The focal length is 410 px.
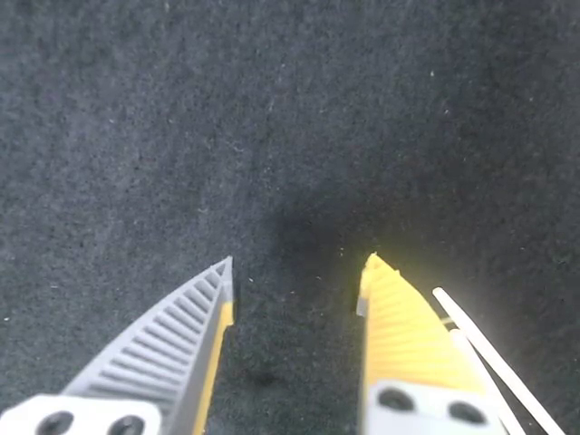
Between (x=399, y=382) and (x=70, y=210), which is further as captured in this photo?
(x=70, y=210)

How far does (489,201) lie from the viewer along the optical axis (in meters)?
0.15

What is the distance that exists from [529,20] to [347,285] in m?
0.10

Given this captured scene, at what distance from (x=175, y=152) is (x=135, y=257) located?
0.131 ft

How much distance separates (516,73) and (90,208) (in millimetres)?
146

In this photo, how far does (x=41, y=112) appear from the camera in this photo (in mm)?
127

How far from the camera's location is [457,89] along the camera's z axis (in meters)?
0.13

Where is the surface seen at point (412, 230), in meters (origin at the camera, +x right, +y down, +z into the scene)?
(0.047, 0.007, 0.147)

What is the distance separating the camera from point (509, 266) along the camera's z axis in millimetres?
154

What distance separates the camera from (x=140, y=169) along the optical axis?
0.14 metres

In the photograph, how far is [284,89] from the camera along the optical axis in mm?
131

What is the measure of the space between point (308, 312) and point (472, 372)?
70 mm

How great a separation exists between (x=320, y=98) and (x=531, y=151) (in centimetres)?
7.5

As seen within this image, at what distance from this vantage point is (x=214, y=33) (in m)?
0.12

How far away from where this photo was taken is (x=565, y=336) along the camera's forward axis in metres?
0.17

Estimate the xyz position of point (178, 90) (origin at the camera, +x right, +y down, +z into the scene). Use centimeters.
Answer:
(-3.1, -3.8, 12.9)

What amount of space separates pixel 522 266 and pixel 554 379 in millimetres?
57

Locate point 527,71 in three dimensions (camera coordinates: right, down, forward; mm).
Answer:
(80, -45, 133)

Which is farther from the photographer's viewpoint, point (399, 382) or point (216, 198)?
point (216, 198)

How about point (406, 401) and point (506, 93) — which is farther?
point (506, 93)

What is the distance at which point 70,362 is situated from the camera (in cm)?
15.6
